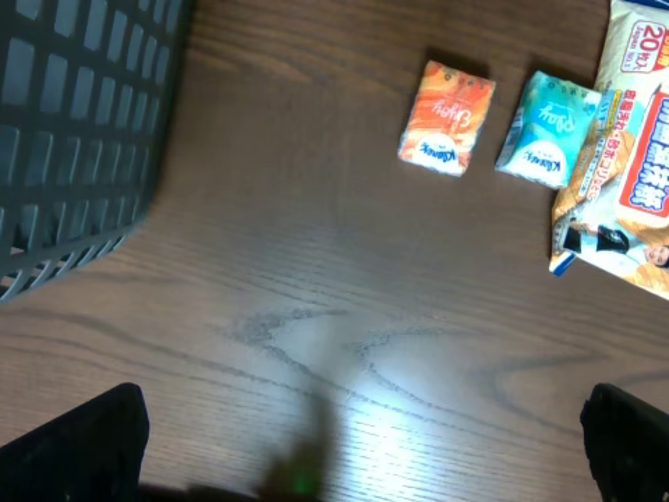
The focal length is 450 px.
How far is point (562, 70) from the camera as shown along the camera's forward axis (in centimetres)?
34.3

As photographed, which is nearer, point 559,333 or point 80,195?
point 80,195

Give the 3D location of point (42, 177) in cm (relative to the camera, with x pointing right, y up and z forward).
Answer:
(-14.1, 3.6, 22.6)

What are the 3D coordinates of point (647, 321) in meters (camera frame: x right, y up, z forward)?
(0.261, -0.059, 0.361)

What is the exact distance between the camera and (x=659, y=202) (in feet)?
1.026

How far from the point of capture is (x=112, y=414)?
0.088 metres

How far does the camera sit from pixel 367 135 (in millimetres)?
366

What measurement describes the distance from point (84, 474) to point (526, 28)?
38.7cm

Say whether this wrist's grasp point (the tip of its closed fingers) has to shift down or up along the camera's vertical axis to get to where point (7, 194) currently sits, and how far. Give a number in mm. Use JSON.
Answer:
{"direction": "up", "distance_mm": 59}

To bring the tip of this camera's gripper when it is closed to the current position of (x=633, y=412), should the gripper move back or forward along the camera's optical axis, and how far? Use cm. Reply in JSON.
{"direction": "back", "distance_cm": 2.0}

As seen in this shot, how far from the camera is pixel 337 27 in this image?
0.357 meters

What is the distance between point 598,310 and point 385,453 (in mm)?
221

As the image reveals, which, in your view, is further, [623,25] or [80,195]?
[623,25]

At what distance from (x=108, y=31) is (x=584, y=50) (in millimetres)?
331

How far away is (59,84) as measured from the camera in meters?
0.218

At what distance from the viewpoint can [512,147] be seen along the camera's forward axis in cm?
33.2

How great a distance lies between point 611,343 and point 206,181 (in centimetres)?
36.5

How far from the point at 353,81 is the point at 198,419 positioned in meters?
0.322

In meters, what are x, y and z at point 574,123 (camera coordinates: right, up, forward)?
(0.174, 0.092, 0.317)

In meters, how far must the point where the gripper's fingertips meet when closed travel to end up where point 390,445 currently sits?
0.336

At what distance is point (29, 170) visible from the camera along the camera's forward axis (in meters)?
0.216

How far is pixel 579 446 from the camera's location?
14.97 inches

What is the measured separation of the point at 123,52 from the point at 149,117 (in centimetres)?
6.6

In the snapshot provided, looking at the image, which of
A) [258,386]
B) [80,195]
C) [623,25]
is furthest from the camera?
[258,386]

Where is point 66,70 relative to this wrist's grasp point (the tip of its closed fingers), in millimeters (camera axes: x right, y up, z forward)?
(-131, 119, 124)

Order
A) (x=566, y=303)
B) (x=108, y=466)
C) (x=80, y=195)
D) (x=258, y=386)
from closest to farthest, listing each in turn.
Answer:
(x=108, y=466) < (x=80, y=195) < (x=566, y=303) < (x=258, y=386)

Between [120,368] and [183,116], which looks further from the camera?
[120,368]
